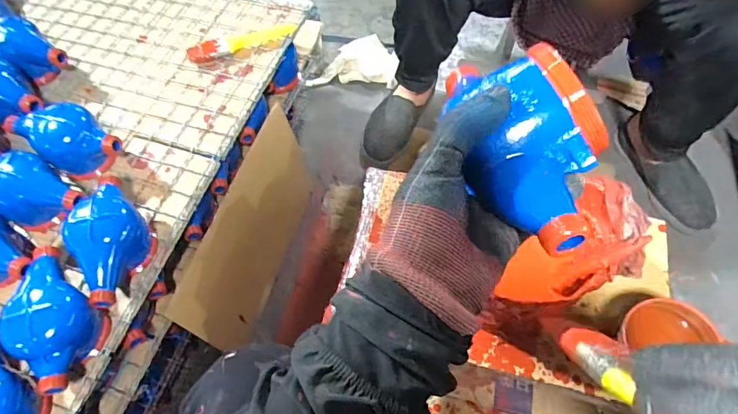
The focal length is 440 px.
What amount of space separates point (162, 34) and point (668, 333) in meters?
0.840

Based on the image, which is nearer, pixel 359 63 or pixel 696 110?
pixel 696 110

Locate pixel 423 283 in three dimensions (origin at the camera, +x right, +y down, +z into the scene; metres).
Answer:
(0.027, 0.039, 0.226)

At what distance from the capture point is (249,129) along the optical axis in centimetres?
68.0

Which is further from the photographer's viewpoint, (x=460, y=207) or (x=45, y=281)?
(x=45, y=281)

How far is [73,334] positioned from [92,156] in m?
0.252

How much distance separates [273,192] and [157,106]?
0.736ft

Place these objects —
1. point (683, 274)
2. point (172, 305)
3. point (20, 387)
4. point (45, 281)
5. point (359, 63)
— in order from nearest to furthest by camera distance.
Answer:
point (20, 387) → point (45, 281) → point (172, 305) → point (683, 274) → point (359, 63)

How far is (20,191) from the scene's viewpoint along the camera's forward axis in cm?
52.2

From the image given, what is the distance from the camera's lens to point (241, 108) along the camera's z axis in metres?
0.659

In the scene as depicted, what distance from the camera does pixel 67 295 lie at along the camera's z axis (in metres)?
0.448

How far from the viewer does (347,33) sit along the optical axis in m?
1.187

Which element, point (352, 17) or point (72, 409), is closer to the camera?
point (72, 409)

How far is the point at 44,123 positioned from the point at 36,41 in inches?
8.16

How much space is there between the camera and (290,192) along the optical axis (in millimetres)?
804

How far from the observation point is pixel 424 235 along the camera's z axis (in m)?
0.238

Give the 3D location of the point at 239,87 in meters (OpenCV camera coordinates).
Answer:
(-0.202, -0.185, 0.686)

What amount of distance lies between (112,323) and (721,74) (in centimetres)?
82.0

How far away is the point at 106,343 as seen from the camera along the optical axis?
1.599ft

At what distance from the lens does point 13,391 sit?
1.341 feet

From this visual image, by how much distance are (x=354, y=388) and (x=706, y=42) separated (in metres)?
0.641

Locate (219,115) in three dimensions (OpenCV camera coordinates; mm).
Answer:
(-225, -137, 657)

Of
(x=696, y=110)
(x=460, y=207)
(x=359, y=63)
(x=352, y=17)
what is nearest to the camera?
(x=460, y=207)
